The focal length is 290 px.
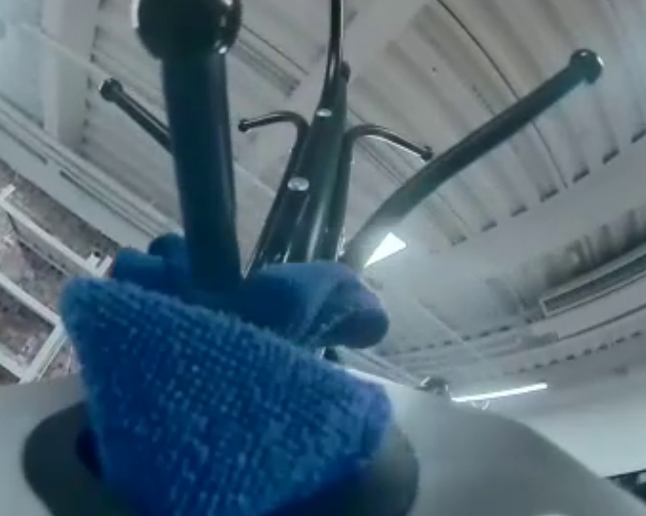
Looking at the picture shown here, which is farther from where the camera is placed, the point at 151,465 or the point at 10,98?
the point at 10,98

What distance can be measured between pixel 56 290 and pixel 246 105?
218.0cm

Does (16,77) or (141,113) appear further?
(16,77)

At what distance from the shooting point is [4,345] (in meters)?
1.34

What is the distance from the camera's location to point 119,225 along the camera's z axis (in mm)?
2288

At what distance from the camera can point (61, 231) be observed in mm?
1878

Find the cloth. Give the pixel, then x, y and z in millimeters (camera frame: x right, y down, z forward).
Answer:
[214, 398], at (-22, 32, 59)

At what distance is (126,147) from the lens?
6.693 ft

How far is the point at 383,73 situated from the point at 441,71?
310 mm

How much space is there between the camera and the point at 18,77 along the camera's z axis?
1.32m

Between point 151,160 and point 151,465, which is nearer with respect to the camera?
point 151,465

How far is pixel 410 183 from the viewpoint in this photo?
154 millimetres

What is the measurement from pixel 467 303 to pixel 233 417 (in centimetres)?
331.1

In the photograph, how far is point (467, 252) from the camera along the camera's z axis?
2.29 meters

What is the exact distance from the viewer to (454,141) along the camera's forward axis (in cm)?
171.2

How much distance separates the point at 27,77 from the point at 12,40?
1.229 ft

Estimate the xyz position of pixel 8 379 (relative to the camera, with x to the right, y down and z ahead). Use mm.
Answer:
(-2242, 1087, 1301)

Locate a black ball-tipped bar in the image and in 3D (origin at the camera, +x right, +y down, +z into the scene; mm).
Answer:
(195, 113), at (-26, -31, 52)

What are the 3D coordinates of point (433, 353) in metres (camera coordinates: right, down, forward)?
(1.348, 1.139, 3.560)
